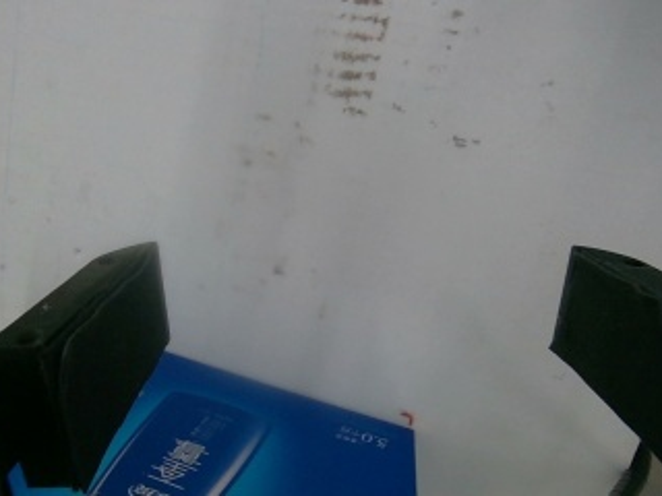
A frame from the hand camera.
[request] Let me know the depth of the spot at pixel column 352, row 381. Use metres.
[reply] Around 0.311 metres
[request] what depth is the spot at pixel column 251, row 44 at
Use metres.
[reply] Around 0.287 metres
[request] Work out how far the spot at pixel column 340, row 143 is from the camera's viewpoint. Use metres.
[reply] Around 0.289 metres
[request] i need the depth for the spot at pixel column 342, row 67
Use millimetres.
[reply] Around 282 millimetres
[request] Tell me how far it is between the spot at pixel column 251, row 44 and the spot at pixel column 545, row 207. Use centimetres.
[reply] Around 21.1 centimetres
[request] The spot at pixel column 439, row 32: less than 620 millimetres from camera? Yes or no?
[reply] Yes
